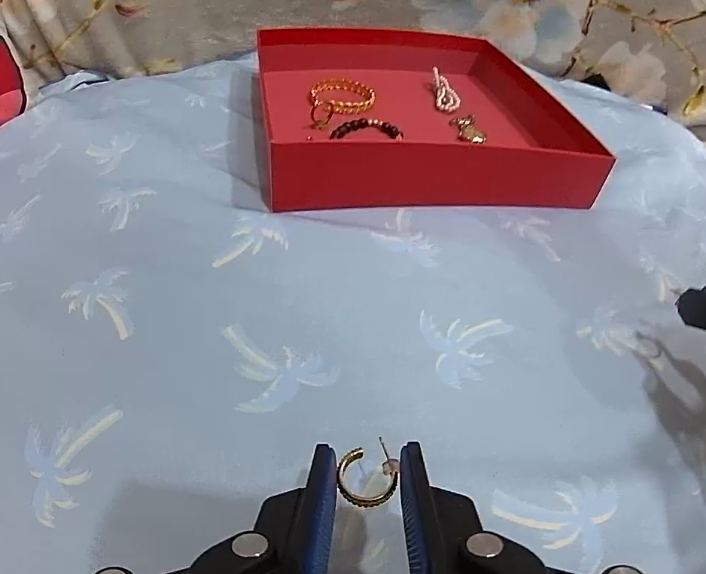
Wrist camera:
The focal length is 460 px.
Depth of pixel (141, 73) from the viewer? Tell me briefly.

In this image, the depth of pixel (141, 73) is roughly 49.6 cm.

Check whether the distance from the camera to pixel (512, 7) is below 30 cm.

no

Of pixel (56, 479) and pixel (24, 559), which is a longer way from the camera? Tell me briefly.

For pixel (56, 479) versus pixel (24, 559), the deeper object is pixel (56, 479).

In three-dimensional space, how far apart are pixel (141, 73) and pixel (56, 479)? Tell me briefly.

In the real scene, pixel (141, 73) and pixel (56, 479) are separated by 52.1 cm, point to point.

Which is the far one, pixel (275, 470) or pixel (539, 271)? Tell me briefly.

Of pixel (275, 470) and pixel (539, 271), the more remote from the camera is pixel (539, 271).

